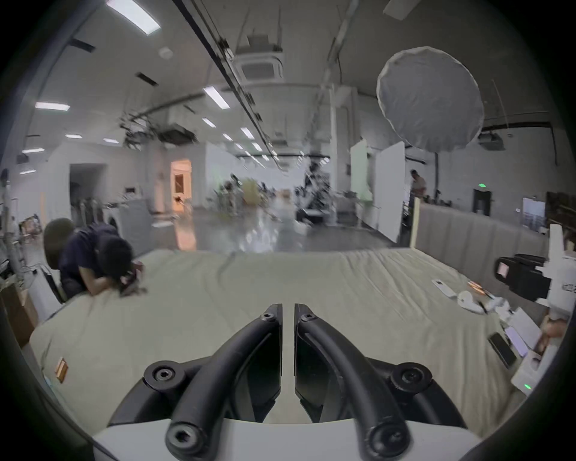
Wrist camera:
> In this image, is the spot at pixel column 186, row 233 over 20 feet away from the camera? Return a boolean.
false
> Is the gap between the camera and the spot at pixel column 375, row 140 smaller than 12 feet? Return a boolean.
false
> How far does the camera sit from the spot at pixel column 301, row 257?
approx. 3.3 feet
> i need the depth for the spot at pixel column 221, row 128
approx. 20.9 feet
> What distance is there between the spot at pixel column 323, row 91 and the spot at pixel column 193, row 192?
approx. 21.0 feet
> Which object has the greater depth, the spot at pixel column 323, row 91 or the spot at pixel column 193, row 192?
the spot at pixel column 193, row 192
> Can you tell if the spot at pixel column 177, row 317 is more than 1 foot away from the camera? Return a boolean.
true
